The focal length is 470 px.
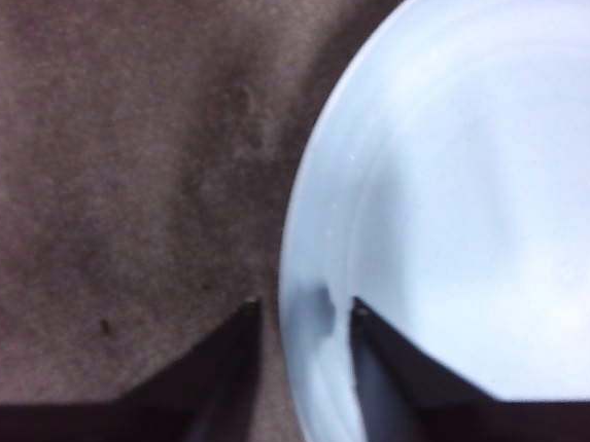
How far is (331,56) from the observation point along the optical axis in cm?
14.3

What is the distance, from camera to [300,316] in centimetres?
13.5

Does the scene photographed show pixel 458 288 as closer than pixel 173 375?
No

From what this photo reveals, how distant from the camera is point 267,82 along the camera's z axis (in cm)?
14.0

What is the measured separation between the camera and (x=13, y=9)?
130 millimetres

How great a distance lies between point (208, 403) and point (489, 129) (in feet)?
0.392

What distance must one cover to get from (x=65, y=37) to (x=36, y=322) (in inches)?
3.14

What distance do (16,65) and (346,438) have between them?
0.457ft

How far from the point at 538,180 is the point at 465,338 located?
57 millimetres

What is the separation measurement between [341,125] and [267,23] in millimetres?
39

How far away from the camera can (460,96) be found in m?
0.147

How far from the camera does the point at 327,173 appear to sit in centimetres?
13.7

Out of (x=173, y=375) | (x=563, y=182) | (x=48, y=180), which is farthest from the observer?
(x=563, y=182)

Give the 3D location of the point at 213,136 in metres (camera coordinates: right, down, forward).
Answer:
(-0.024, -0.025, 0.138)

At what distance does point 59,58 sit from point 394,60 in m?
0.095

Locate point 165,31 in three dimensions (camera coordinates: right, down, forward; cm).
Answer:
(-3.7, -5.5, 13.7)

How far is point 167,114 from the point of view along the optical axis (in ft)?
0.448

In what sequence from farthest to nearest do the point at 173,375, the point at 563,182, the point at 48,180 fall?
the point at 563,182, the point at 48,180, the point at 173,375

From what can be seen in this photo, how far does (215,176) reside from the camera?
13.9cm

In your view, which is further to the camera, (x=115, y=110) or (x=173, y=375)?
(x=115, y=110)

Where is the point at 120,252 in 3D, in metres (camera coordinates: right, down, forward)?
(-0.050, 0.009, 0.135)

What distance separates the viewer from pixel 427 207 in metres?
0.146

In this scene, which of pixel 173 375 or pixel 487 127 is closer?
pixel 173 375
